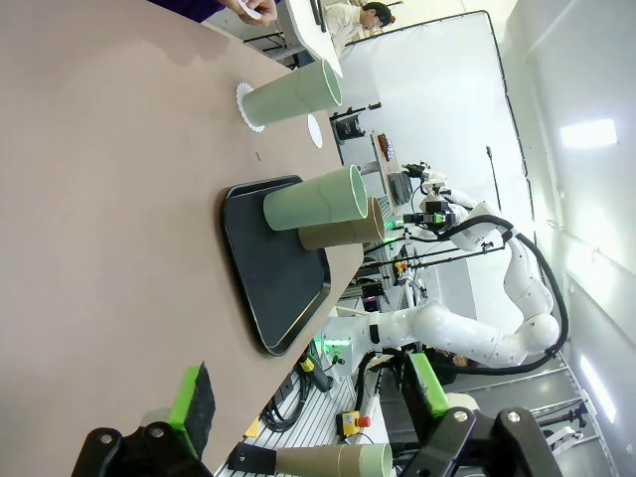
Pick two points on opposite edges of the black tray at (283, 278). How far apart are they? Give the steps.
Real size ≈ 26.2 cm
Edges: (253, 183), (301, 329)
Apparent size = √((301 − 253)² + (329 − 183)²) = 154 px
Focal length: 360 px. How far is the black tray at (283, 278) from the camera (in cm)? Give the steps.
Depth = focal length × real size ÷ apparent size = 360 × 26.2 ÷ 154 = 61.2 cm
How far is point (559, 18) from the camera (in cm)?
224.5
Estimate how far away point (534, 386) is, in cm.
328.1
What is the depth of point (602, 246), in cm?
260.5
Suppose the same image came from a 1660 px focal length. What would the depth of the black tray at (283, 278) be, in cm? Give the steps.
Depth = focal length × real size ÷ apparent size = 1660 × 26.2 ÷ 154 = 282.4 cm
